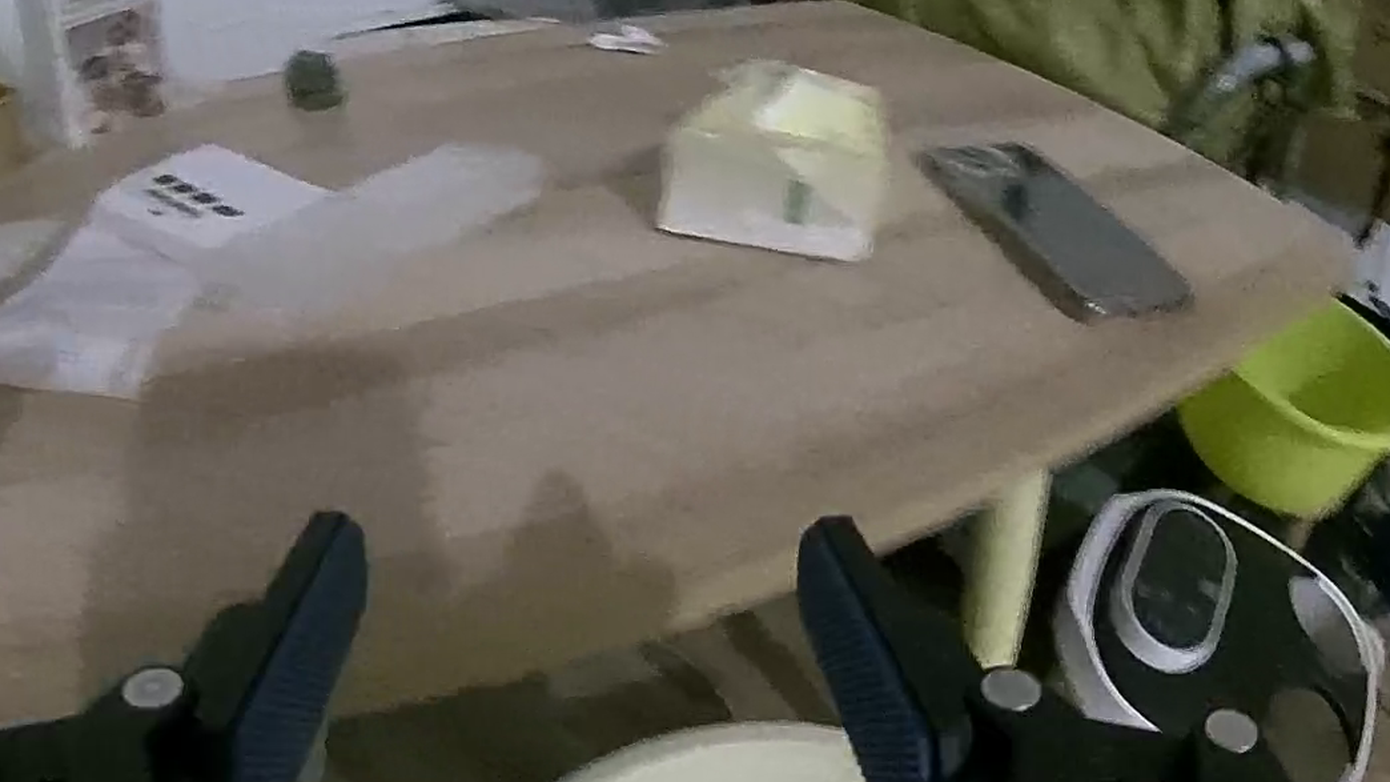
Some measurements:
How far should the jaws open to grab the tissue pack near (x=774, y=176)? Tell me briefly.
0.095 meters

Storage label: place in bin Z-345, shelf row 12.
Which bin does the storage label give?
Z-345

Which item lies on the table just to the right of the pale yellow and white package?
A dark smartphone lies just to the right of the package.

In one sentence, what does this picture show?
It shows a slightly blurry view over a gripper's two fingers towards a wooden table with a few everyday items on it.

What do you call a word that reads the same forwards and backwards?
A palindrome

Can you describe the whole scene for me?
A light wooden table holds a smartphone, a pale soft-looking package, a small dark green object and some white papers or wrappers. Two dark gripper fingers reach in from the bottom of the view. Beside the table are a bright yellow-green container and a black and white object on the floor.

